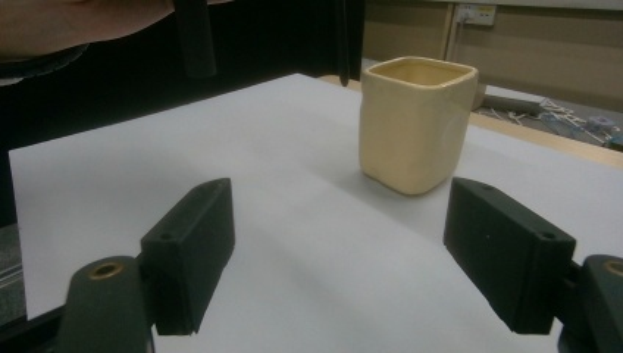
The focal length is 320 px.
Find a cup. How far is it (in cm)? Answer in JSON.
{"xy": [418, 90], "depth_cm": 25.3}
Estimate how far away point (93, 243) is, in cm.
28.2
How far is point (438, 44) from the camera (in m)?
1.57
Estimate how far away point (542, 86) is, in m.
1.34
